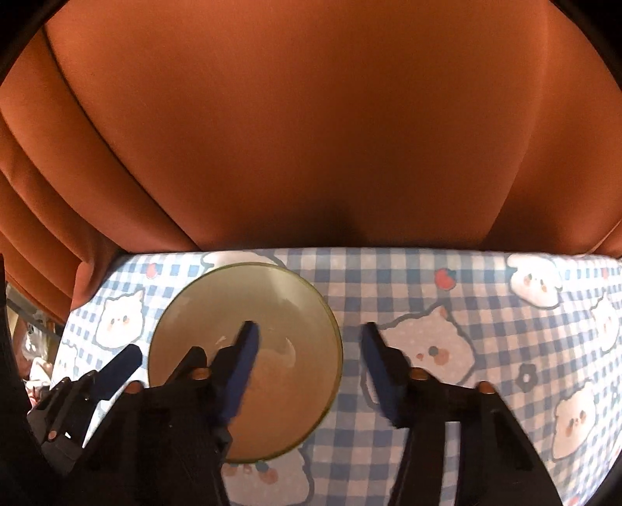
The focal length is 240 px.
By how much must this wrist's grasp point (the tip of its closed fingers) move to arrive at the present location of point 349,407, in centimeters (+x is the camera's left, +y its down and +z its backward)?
(-3.0, 7.1, -3.1)

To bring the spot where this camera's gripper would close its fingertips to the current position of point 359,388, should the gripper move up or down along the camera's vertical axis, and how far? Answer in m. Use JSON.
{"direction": "down", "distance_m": 0.058}

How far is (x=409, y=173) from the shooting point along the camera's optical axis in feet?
0.53

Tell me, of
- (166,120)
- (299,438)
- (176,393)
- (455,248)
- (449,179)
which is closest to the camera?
(176,393)

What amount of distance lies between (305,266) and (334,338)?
0.407ft

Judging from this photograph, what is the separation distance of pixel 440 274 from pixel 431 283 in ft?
0.05

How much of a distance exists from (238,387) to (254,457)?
0.05 m

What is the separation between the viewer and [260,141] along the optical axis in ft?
0.49

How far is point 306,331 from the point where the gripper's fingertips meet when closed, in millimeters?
13

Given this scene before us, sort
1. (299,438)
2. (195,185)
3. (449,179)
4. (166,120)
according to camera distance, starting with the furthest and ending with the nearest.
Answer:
(195,185) > (449,179) > (166,120) > (299,438)

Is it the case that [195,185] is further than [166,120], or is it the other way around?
[195,185]

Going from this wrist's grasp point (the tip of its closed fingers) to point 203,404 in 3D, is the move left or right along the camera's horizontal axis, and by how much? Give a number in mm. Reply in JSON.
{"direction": "left", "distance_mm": 37}

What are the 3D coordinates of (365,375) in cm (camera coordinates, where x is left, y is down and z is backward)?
(-4.5, 8.6, -17.3)

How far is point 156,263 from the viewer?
0.891 ft

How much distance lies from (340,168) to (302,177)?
31 millimetres

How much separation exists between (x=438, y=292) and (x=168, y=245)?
30.8 cm

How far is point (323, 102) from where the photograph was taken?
12.2cm

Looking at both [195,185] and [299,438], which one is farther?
[195,185]

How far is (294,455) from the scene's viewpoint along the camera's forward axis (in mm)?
141

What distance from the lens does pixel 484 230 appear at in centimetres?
20.1

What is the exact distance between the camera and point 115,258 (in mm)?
287

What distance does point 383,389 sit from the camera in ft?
0.27

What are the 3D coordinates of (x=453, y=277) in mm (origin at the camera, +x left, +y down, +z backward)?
(-143, 10, -207)

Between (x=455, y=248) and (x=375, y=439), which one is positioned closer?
(x=375, y=439)

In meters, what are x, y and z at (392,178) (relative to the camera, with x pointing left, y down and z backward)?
(-0.064, -0.069, -0.169)

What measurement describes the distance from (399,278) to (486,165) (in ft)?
0.43

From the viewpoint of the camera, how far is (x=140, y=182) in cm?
17.7
